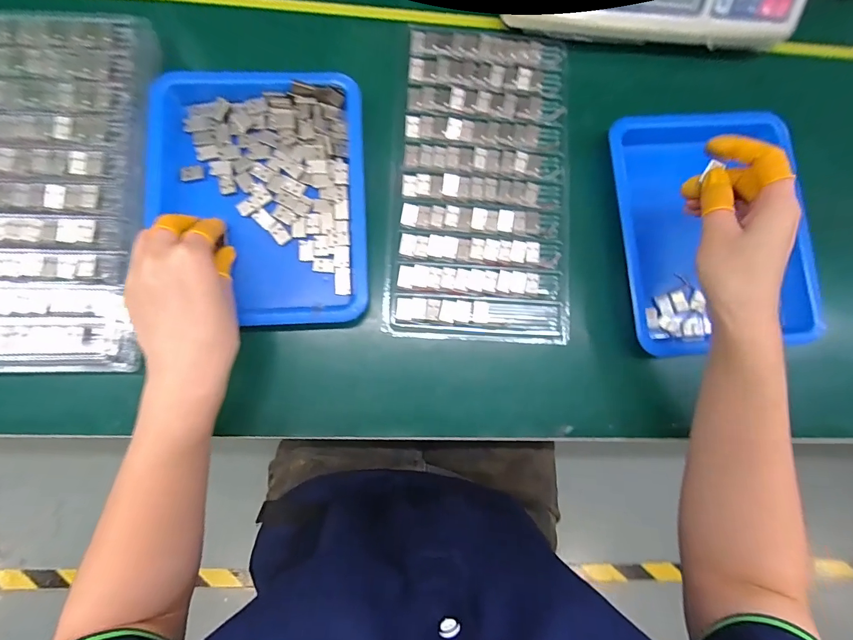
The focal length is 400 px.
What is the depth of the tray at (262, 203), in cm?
34.1
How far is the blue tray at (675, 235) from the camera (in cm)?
37.2
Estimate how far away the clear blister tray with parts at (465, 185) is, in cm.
36.7
